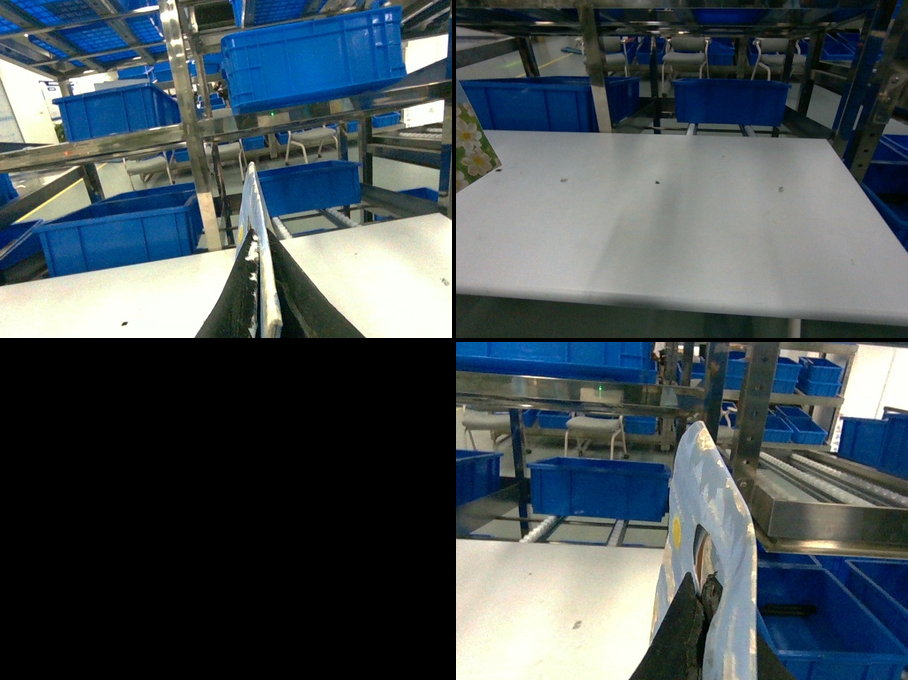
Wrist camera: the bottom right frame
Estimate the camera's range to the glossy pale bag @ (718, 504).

87mm

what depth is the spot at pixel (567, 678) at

471mm

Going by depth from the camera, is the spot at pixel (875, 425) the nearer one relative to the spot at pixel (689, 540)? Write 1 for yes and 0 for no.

0

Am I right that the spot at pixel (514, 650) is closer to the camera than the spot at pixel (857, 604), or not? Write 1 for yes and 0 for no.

1

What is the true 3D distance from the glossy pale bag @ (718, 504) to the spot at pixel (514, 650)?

524mm

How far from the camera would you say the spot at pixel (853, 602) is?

1110mm

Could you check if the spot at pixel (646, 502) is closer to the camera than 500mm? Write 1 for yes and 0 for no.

0

